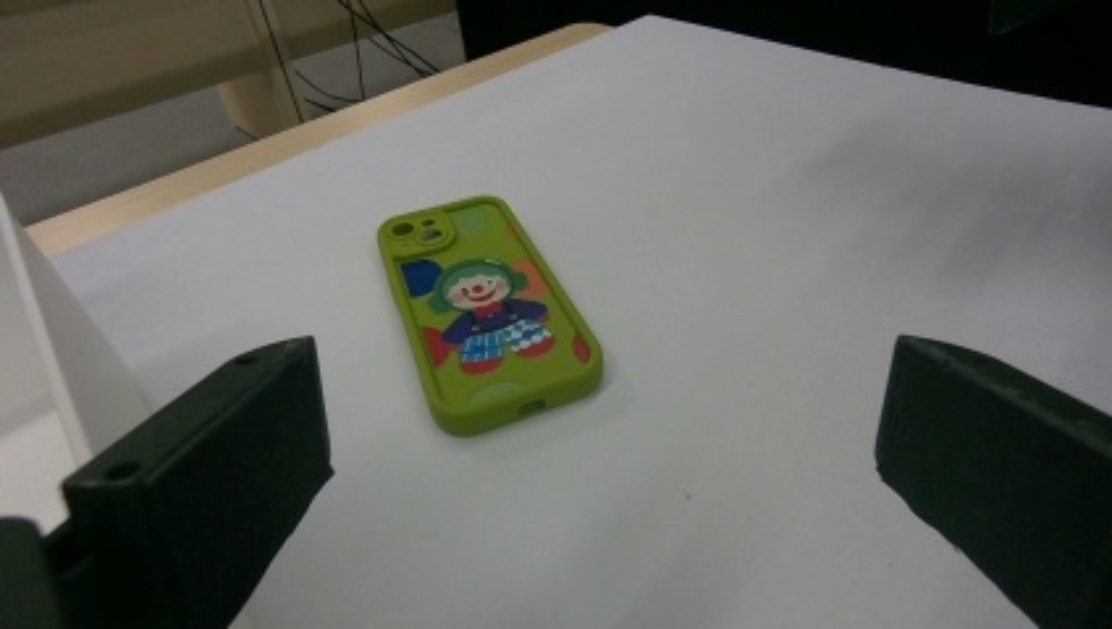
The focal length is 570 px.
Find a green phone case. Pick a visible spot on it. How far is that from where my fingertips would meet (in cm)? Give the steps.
Where the fingertips would meet: at (603, 352), depth ≈ 11.4 cm
Green phone case: at (507, 352), depth ≈ 25.5 cm
Forward = object depth − fingertip depth = 25.5 − 11.4 = 14.1 cm
Right of the fingertips ≈ -3.1 cm
Down from the fingertips ≈ 0.9 cm
Total distance = √(forward² + right² + down²) = √(14.1² + (-3.1)² + 0.9²) = 14.5 cm
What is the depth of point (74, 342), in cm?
16.5
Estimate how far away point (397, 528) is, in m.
0.208
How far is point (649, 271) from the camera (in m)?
0.320
